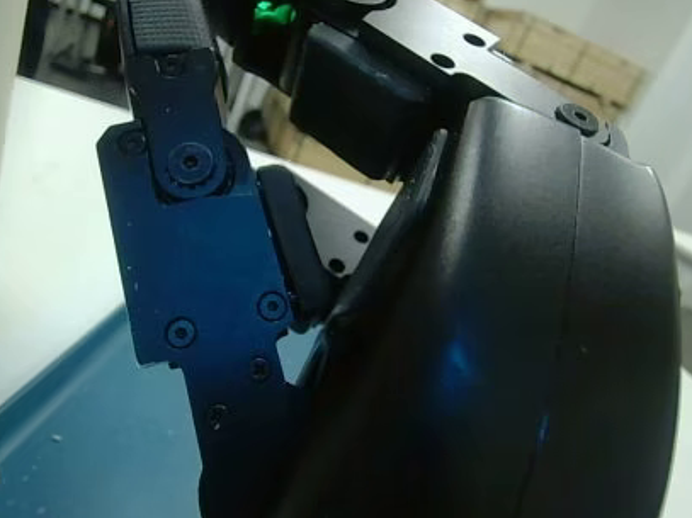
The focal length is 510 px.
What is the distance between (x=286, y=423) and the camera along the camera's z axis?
7.4 centimetres

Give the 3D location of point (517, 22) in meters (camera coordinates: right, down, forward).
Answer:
(1.086, -1.496, 3.201)

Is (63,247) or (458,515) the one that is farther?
(63,247)

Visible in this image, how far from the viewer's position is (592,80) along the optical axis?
339.5cm

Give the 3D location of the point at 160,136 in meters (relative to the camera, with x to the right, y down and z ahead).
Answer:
(-0.027, -0.018, 0.073)

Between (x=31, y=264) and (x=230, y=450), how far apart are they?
0.255 meters

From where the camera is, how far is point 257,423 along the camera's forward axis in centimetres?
7.4

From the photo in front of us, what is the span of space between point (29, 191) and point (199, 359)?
33.5cm

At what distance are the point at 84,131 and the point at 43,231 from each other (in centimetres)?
20.7

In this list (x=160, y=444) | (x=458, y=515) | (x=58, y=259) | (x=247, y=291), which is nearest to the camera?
(x=458, y=515)

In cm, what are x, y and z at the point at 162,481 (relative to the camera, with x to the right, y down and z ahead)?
(-6.8, 8.2, 19.2)

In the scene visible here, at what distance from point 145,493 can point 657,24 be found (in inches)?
158.57

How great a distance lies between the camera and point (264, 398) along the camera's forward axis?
7.4 centimetres

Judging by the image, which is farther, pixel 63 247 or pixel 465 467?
pixel 63 247

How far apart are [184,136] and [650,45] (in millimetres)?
4031

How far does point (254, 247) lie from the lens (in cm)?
7.5

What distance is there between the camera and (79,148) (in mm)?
431

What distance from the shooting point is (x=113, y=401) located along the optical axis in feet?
0.699

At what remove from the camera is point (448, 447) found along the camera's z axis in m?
0.056

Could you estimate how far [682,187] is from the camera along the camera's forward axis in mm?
3600

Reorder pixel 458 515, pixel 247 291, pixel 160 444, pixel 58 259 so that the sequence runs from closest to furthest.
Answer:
pixel 458 515 < pixel 247 291 < pixel 160 444 < pixel 58 259

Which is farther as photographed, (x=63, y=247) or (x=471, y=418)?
(x=63, y=247)

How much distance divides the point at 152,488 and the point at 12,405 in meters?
0.058
